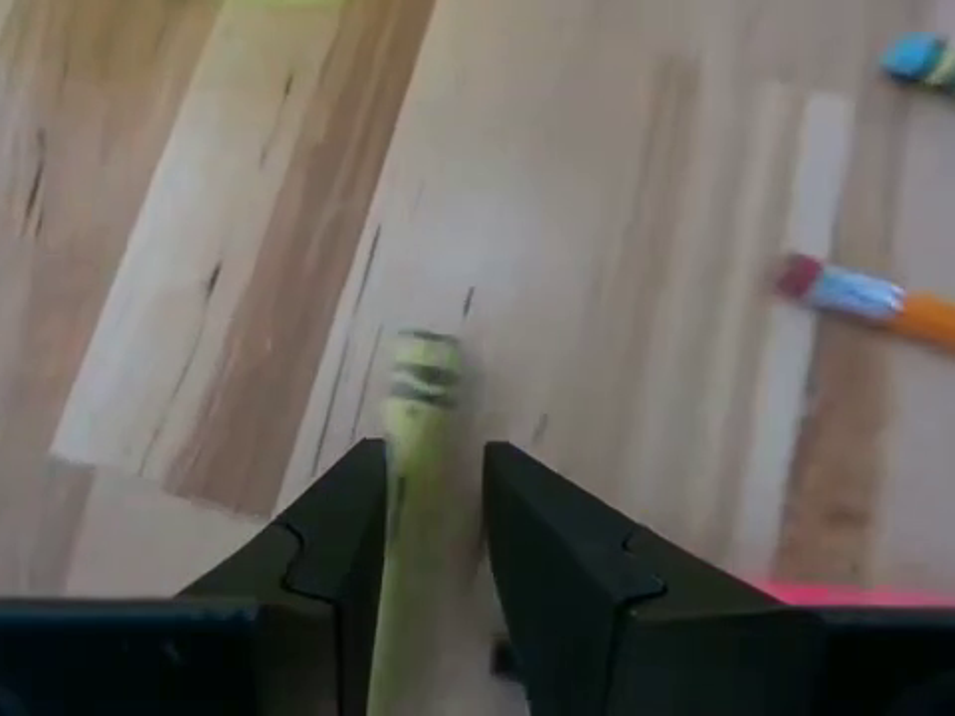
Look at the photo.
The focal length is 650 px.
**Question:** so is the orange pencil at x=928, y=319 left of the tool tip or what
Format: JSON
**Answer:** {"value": false}

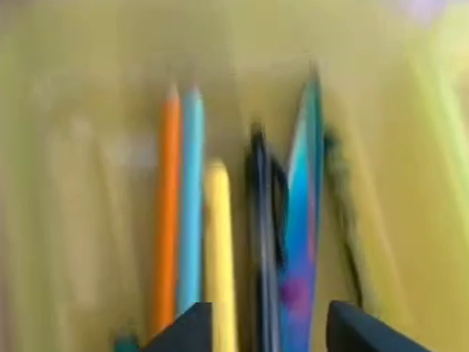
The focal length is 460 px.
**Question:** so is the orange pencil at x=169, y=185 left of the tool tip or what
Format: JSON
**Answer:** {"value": true}

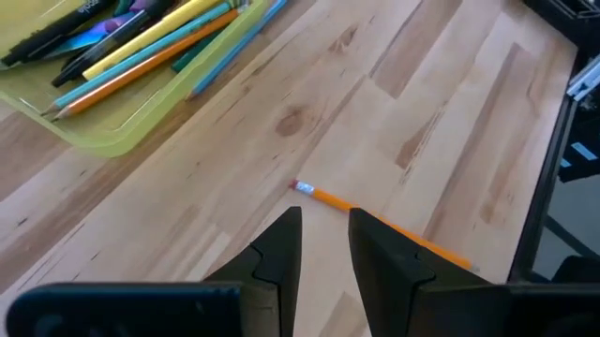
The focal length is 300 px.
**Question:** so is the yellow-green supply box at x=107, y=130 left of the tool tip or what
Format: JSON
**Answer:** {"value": true}

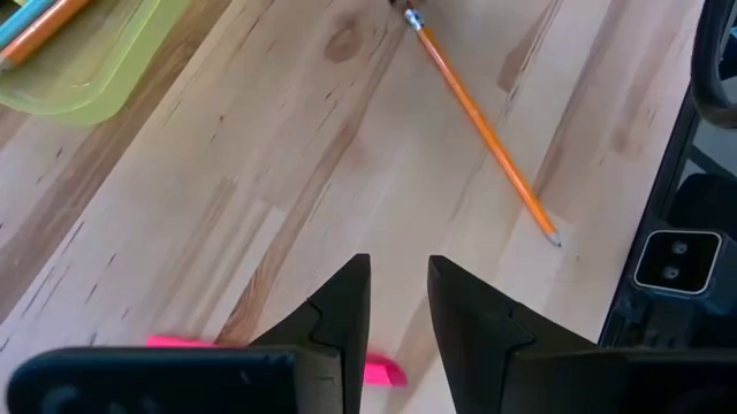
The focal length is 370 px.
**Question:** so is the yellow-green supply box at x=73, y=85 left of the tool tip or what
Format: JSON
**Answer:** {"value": true}

